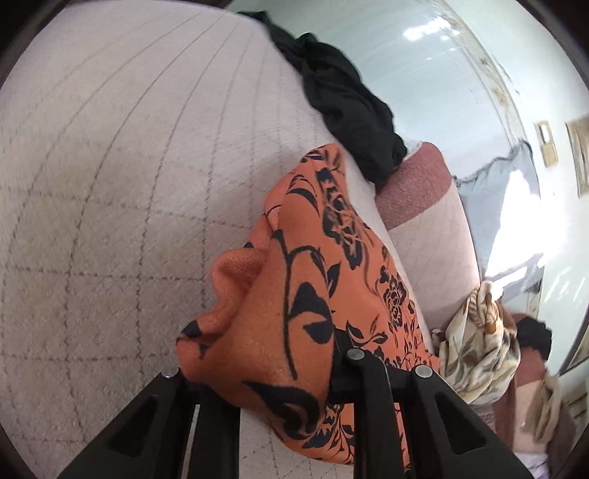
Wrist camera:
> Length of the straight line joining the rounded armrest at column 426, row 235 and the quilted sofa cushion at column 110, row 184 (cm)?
roughly 56.5 centimeters
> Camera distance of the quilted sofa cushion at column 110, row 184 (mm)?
Estimated at 79 millimeters.
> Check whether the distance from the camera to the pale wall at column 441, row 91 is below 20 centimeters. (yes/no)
no
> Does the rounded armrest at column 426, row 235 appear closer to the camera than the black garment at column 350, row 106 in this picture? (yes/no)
no
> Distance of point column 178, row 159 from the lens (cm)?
That's 11.5 centimeters.
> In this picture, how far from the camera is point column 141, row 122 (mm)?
It's 98 millimeters away.
